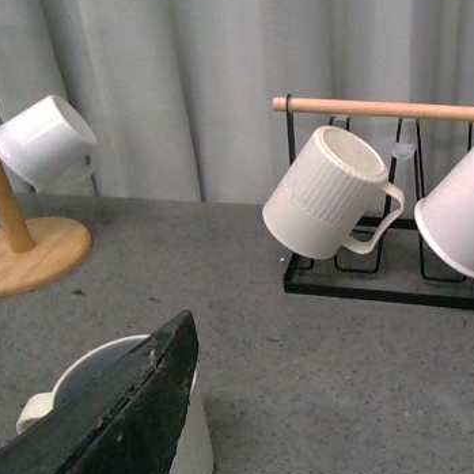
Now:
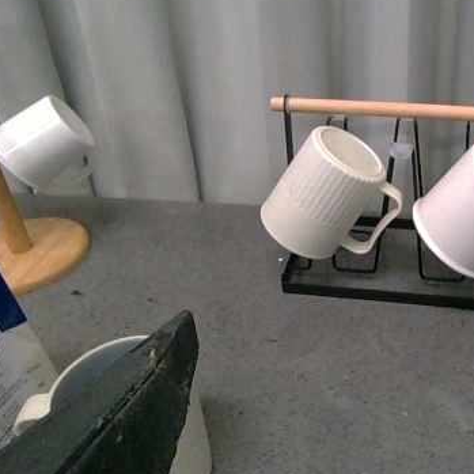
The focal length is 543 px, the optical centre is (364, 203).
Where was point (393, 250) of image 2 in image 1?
[395, 250]
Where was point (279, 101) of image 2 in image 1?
[281, 101]
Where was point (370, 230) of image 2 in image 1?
[372, 230]
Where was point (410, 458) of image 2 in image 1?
[412, 458]
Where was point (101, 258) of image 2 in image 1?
[103, 258]
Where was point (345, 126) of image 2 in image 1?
[347, 127]
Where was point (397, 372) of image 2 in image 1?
[398, 372]
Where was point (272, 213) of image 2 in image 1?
[274, 213]
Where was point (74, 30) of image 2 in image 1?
[76, 30]
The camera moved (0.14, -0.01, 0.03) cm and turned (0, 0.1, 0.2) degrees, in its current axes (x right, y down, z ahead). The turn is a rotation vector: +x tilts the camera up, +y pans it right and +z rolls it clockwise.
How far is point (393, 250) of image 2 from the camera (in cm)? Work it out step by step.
Match in image 1: (395, 250)
Lens distortion: small
Corrected for the turn = (395, 250) rotated by (0, -0.1, -0.2) degrees = (394, 250)
Parallax in x = 394 - 393 = 1 px, too small to triangulate
Estimated depth ≈ 59.7 cm
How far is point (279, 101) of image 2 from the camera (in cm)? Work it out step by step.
Match in image 1: (281, 101)
Lens distortion: small
Corrected for the turn = (281, 101) rotated by (0, -0.1, -0.2) degrees = (280, 101)
Parallax in x = 280 - 279 = 1 px, too small to triangulate
Estimated depth ≈ 50.4 cm
